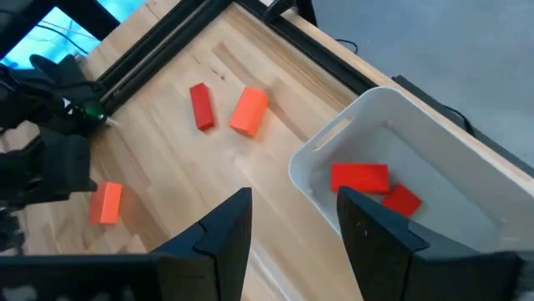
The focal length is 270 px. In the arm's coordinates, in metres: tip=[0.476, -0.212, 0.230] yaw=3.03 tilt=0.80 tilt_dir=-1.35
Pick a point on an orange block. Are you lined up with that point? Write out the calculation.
Orange block: pixel (251, 107)
Going straight down, the gripper lands at: (344, 239)
Offset right in the picture ≈ -0.105 m
Offset up in the picture ≈ 0.172 m
Picture right, in the arm's axes = (cos(yaw), sin(yaw)) = (cos(3.03), sin(3.03)) = (-0.994, 0.111)
Picture up, in the arm's axes = (-sin(yaw), cos(yaw)) = (-0.111, -0.994)
Move = offset right * picture right + offset up * picture up = -0.105 * (-0.994, 0.111) + 0.172 * (-0.111, -0.994) = (0.085, -0.183) m
New position = tip + move = (0.476, -0.212) + (0.085, -0.183) = (0.561, -0.395) m
Distance to move = sqrt(0.085^2 + (-0.183)^2) = 0.202 m
Lined up (within 0.02 m)? 0.202 >= 0.02, so no
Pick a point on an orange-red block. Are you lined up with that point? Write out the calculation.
Orange-red block: pixel (364, 176)
Going straight down, the gripper lands at: (344, 239)
Offset right in the picture ≈ 0.029 m
Offset up in the picture ≈ 0.062 m
Picture right, in the arm's axes = (cos(yaw), sin(yaw)) = (cos(3.03), sin(3.03)) = (-0.994, 0.111)
Picture up, in the arm's axes = (-sin(yaw), cos(yaw)) = (-0.111, -0.994)
Move = offset right * picture right + offset up * picture up = 0.029 * (-0.994, 0.111) + 0.062 * (-0.111, -0.994) = (-0.036, -0.058) m
New position = tip + move = (0.476, -0.212) + (-0.036, -0.058) = (0.440, -0.270) m
Distance to move = sqrt((-0.036)^2 + (-0.058)^2) = 0.068 m
Lined up (within 0.02 m)? 0.068 >= 0.02, so no
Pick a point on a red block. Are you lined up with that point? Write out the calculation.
Red block: pixel (401, 201)
Going straight down, the gripper lands at: (344, 239)
Offset right in the picture ≈ 0.065 m
Offset up in the picture ≈ 0.037 m
Picture right, in the arm's axes = (cos(yaw), sin(yaw)) = (cos(3.03), sin(3.03)) = (-0.994, 0.111)
Picture up, in the arm's axes = (-sin(yaw), cos(yaw)) = (-0.111, -0.994)
Move = offset right * picture right + offset up * picture up = 0.065 * (-0.994, 0.111) + 0.037 * (-0.111, -0.994) = (-0.069, -0.030) m
New position = tip + move = (0.476, -0.212) + (-0.069, -0.030) = (0.407, -0.242) m
Distance to move = sqrt((-0.069)^2 + (-0.030)^2) = 0.075 m
Lined up (within 0.02 m)? 0.075 >= 0.02, so no
